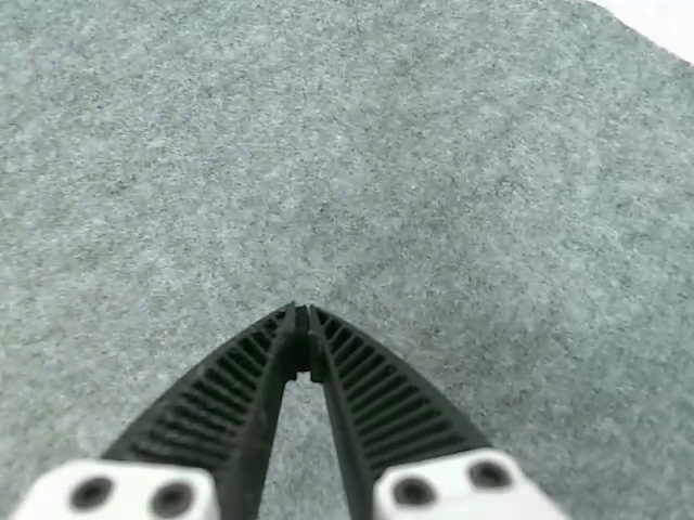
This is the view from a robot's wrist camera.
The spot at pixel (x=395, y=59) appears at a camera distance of 0.221m.
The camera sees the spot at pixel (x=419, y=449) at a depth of 0.085m.
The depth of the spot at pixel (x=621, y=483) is 0.162m.
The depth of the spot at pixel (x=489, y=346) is 0.177m.
